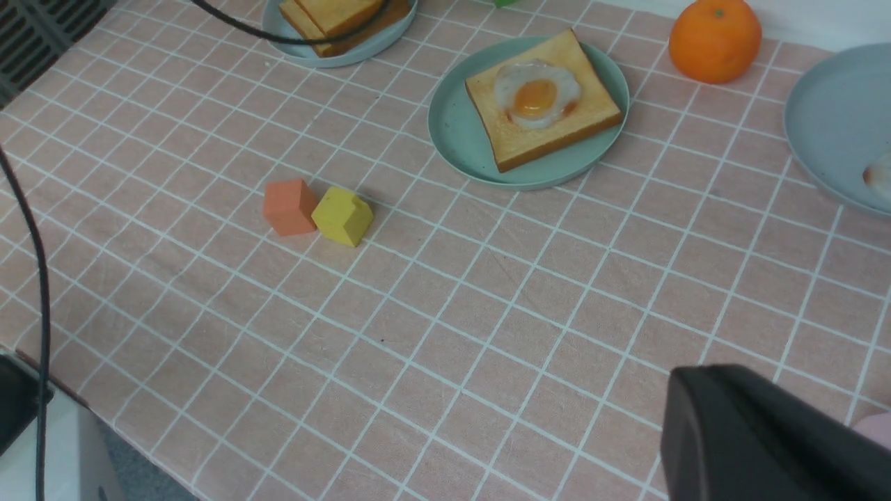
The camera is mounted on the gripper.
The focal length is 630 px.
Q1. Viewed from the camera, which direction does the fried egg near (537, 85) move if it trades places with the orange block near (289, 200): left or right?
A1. Left

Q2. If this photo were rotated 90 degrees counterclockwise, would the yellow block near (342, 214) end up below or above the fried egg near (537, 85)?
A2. Below

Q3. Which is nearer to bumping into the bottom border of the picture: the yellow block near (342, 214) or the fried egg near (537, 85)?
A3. The yellow block

